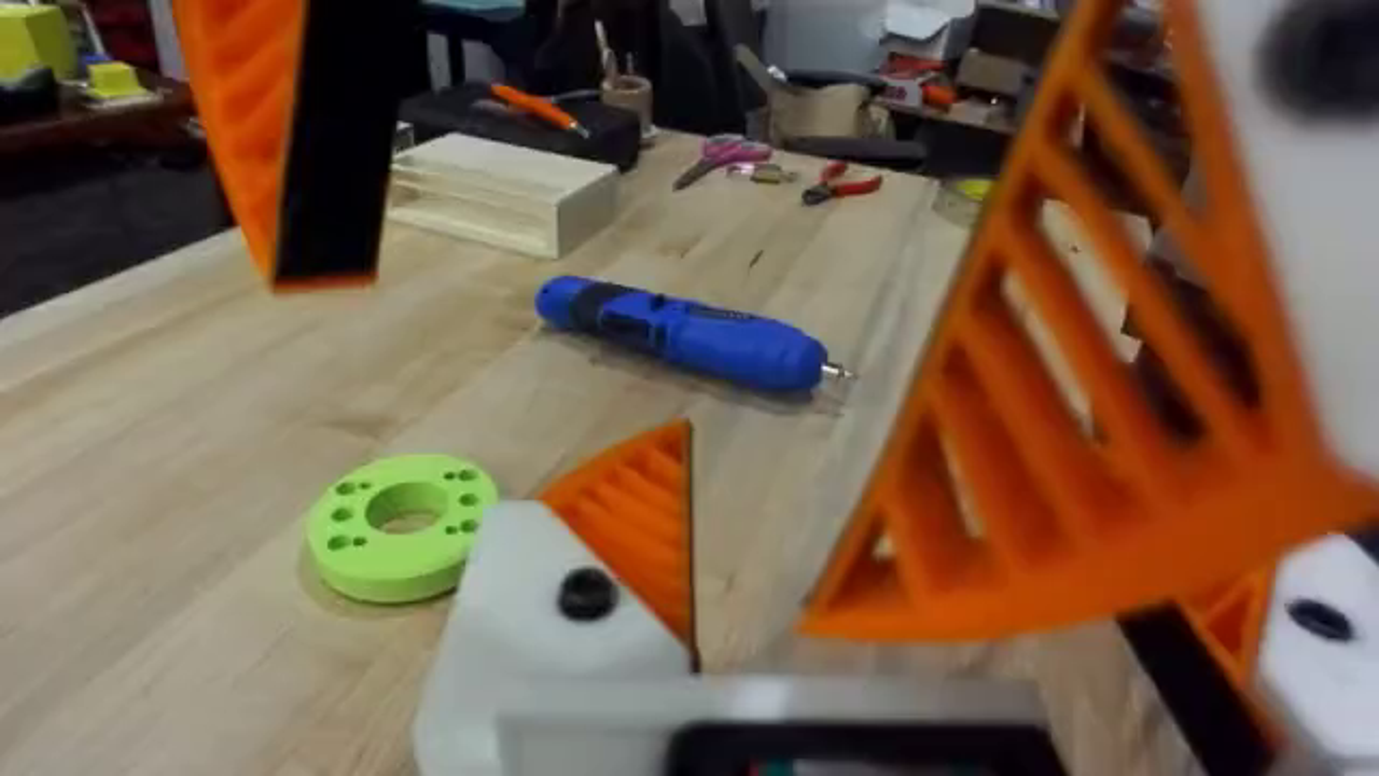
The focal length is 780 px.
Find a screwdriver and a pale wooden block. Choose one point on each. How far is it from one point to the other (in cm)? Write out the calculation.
Screwdriver: at (679, 341), depth ≈ 51.1 cm
Pale wooden block: at (507, 195), depth ≈ 67.2 cm
Offset across the image ≈ 20.2 cm
Depth offset = 67.2 − 51.1 = 16.1 cm
Total distance = √(offset across the image² + depth offset²) = √(20.2² + 16.1²) = 25.8 cm
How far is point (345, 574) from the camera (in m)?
0.34
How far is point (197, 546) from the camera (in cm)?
37.3
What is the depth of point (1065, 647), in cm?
35.7
